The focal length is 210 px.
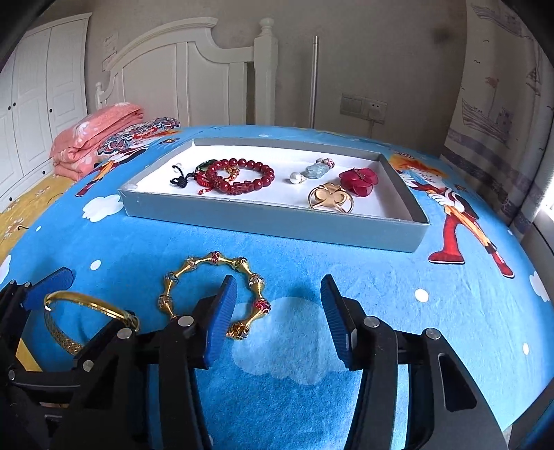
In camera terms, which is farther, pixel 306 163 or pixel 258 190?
pixel 306 163

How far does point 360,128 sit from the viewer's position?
714 millimetres

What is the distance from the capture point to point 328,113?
2.384ft

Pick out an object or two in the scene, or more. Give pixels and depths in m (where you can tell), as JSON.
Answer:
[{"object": "gold chain band", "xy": [62, 336]}, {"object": "grey tray", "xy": [277, 225], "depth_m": 0.165}, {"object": "beaded gold bracelet", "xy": [215, 294]}, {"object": "gold brooch", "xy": [331, 199], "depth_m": 0.195}, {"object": "red flower brooch", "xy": [358, 180], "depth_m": 0.217}, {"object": "red bead bracelet", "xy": [242, 177]}]

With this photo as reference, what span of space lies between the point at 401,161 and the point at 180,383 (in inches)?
17.62

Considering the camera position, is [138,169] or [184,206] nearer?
[184,206]

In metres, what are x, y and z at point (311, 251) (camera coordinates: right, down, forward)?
(0.025, 0.017, 0.163)

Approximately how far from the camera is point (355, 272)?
0.482ft

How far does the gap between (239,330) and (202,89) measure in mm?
1017

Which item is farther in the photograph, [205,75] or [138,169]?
[205,75]

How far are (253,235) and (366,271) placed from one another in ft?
0.31

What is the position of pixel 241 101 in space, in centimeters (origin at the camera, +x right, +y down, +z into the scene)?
(-15.2, -52.8, 76.8)

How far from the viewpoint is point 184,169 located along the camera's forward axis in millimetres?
269

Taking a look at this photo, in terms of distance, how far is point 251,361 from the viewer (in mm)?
97

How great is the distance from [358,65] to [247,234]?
2.571 feet

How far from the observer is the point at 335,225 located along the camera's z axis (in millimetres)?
155

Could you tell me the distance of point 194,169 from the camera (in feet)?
0.89

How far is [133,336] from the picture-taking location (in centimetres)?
6.2
